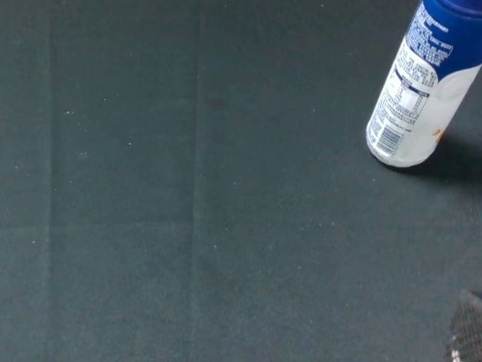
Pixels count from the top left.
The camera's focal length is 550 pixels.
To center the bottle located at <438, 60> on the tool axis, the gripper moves 5 inches to the right and 1 inch up.
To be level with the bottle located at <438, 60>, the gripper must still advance 9 inches.
